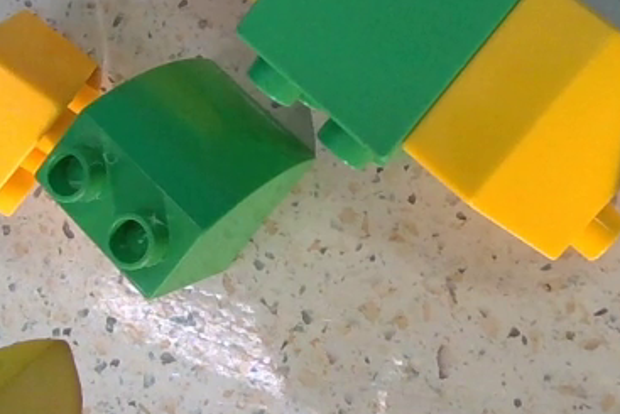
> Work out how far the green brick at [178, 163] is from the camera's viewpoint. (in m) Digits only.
0.111
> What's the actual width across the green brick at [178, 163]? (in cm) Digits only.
3.8
